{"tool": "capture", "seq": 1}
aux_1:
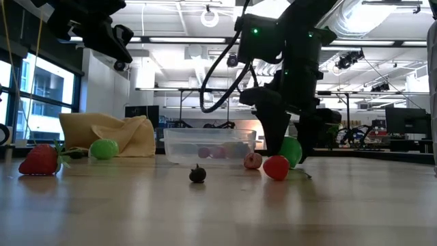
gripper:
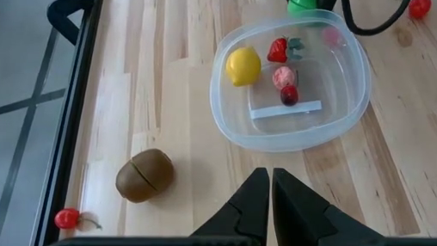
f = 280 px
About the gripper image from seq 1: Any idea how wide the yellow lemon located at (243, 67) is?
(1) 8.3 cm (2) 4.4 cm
2
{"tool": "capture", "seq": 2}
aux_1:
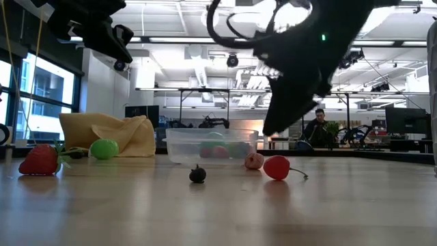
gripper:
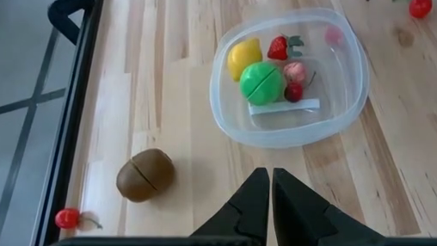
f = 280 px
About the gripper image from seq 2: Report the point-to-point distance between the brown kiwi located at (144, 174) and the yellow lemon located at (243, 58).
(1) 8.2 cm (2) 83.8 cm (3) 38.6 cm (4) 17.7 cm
4
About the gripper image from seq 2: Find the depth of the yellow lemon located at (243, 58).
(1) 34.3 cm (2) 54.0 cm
1
